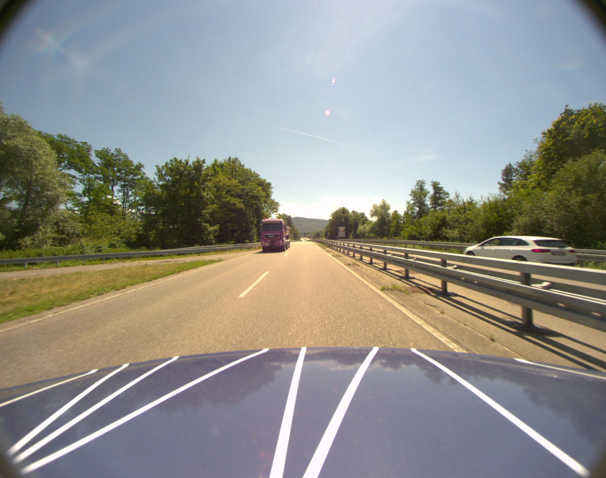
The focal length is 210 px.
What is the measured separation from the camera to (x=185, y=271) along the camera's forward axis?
10.7 meters

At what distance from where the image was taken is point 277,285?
288 inches

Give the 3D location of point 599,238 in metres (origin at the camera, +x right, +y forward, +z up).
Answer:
(17.43, 12.58, 0.20)

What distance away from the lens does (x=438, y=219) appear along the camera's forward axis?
2759 centimetres

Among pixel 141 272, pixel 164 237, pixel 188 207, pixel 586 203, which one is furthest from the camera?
pixel 188 207

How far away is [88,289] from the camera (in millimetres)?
6970

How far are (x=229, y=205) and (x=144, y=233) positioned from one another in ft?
36.6

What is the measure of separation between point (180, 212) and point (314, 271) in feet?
62.1

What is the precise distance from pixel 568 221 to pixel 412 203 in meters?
46.0

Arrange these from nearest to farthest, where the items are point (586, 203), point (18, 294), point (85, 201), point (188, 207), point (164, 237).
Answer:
1. point (18, 294)
2. point (586, 203)
3. point (164, 237)
4. point (188, 207)
5. point (85, 201)

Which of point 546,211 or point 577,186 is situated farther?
point 546,211

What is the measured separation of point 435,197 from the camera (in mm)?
56119

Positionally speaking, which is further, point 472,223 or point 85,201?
point 85,201

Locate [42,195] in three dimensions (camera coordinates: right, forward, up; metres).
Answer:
(-28.40, 23.14, 4.94)

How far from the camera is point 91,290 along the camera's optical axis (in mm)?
7043

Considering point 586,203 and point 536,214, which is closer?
point 586,203

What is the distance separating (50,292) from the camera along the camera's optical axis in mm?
6738

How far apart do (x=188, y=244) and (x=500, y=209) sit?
31428 mm

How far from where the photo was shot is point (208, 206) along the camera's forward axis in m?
25.9

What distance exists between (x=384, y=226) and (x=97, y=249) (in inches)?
2885

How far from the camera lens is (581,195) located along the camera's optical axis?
14.5 meters

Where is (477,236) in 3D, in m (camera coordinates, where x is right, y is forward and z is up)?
(17.45, 21.46, 0.49)

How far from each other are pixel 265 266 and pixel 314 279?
4.70m
